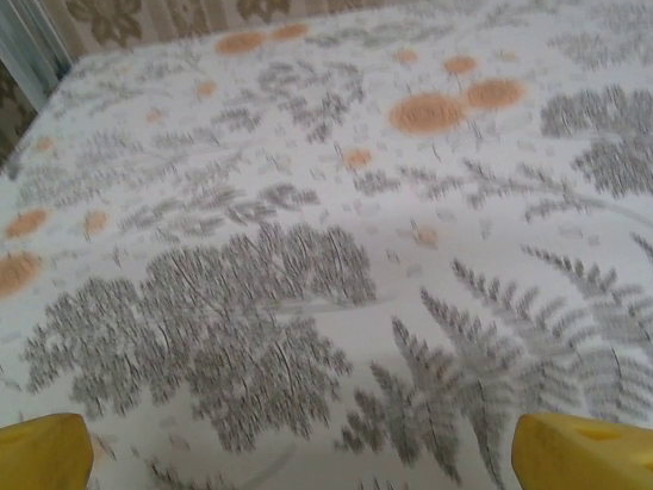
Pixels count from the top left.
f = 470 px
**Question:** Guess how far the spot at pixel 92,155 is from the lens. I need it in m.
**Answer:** 0.294 meters

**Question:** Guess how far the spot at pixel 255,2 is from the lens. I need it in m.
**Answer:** 0.410 meters

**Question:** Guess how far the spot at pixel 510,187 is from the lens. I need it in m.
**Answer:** 0.221 meters

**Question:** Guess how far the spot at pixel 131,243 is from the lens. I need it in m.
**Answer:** 0.233 meters

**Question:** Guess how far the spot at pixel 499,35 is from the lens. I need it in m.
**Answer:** 0.316 meters

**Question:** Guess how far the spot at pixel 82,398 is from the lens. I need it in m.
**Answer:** 0.177 meters

